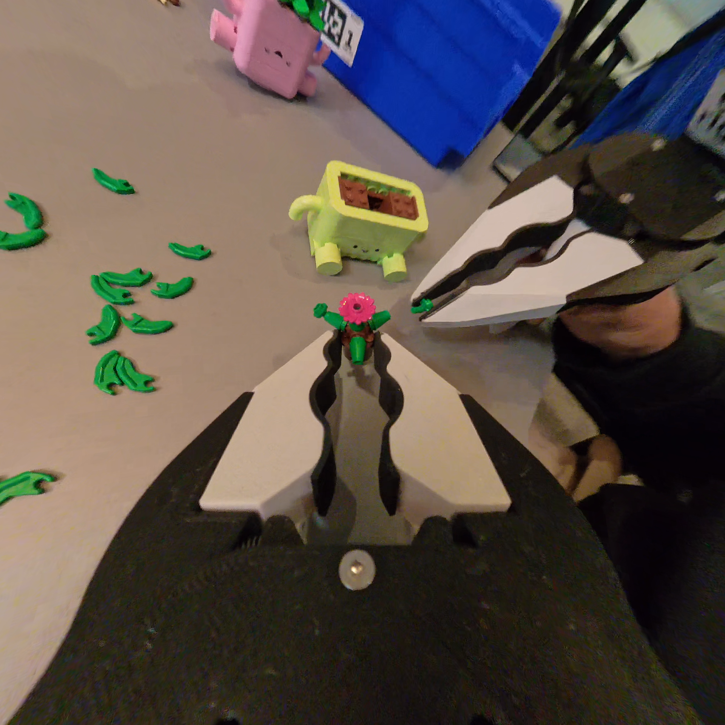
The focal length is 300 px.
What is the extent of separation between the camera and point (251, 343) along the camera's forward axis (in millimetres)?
158

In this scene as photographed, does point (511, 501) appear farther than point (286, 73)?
No

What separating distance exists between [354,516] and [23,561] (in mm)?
117

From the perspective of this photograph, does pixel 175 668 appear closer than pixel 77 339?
Yes

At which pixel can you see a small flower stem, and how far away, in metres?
[421,307], 0.151 metres

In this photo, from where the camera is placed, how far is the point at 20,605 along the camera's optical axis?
0.09 m

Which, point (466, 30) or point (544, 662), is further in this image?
point (466, 30)

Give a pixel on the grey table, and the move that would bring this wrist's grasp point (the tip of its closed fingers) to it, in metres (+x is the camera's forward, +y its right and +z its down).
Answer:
(196, 129), offset (0.041, -0.106, -0.134)

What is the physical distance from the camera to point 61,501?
107 millimetres

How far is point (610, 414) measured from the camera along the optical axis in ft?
0.98

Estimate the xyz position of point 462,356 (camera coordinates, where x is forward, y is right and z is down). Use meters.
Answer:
(0.219, 0.072, -0.004)

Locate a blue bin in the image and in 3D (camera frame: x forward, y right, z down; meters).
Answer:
[439, 70], at (0.239, 0.061, -0.229)

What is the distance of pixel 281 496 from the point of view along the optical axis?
0.214ft

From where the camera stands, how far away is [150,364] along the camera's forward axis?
0.441 feet

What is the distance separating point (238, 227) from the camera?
0.18 m

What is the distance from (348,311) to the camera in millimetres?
125

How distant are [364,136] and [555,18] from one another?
0.855ft

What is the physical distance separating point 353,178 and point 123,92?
5.82 inches

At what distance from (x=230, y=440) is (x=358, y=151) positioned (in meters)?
0.27

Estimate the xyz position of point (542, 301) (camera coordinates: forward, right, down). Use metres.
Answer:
(0.140, 0.082, -0.028)
